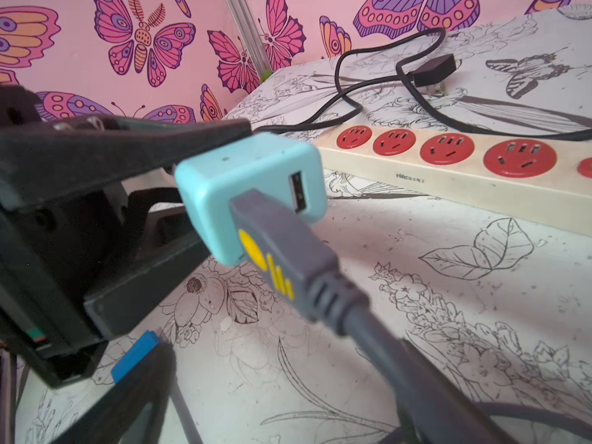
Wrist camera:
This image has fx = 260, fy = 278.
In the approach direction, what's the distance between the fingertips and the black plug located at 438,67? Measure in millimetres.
257
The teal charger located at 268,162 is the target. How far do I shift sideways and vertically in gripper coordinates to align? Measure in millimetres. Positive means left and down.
4, -67
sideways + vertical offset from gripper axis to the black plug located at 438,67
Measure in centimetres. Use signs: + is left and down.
-17.1, -9.3
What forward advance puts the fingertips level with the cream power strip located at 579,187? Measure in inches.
2.9
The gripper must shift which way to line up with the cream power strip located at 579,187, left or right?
right
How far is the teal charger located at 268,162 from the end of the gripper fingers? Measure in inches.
2.7
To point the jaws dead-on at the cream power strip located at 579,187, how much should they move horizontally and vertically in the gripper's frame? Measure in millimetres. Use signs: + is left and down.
-168, -34
